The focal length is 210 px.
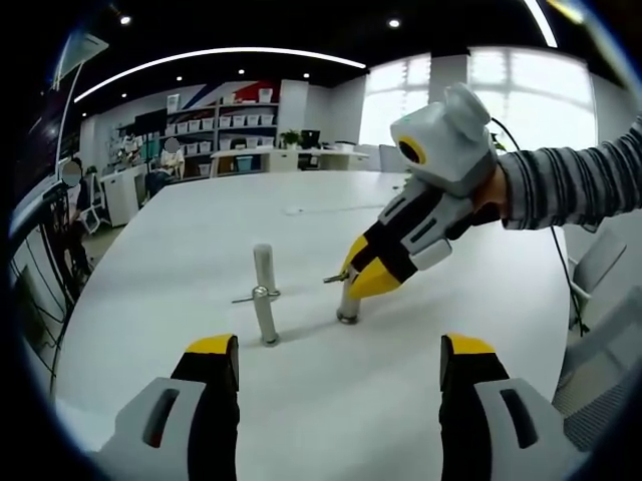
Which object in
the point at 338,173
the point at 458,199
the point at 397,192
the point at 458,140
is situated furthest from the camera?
the point at 338,173

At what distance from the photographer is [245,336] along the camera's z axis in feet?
0.601

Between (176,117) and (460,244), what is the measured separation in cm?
560.5

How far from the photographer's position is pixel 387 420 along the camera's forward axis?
0.120 meters

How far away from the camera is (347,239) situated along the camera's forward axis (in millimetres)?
389

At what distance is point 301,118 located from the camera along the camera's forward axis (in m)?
4.602

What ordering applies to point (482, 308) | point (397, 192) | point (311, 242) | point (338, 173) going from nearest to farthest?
point (482, 308)
point (311, 242)
point (397, 192)
point (338, 173)

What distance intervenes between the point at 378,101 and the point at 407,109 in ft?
2.684

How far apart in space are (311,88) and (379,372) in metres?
5.976

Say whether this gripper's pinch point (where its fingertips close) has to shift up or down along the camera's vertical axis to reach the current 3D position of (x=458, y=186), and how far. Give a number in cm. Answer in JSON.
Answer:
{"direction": "up", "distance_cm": 10.1}

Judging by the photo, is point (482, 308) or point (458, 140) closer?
point (458, 140)

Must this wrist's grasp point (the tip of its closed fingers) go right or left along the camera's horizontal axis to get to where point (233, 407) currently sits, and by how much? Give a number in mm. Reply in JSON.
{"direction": "left", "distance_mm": 47}

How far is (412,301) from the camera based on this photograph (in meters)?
0.253

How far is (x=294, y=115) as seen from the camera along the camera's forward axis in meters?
4.483

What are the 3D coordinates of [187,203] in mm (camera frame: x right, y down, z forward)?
(-442, -125, 519)

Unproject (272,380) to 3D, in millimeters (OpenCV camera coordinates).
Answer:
(-52, 113, 147)

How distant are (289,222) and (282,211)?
0.240 ft

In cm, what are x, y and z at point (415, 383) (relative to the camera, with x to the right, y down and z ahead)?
(7.3, 12.3, 15.1)

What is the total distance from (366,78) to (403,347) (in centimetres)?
496.4

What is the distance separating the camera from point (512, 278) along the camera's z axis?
12.26 inches

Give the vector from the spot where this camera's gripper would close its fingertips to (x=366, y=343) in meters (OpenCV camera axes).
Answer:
(0.029, 0.038, 0.078)

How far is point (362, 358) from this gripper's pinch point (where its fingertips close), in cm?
8.0

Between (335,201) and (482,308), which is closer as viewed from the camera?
(482,308)

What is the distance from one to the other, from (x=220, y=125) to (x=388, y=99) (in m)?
3.587

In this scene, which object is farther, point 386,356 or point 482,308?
point 482,308

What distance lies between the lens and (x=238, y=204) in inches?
20.58

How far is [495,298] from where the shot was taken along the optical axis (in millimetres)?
258
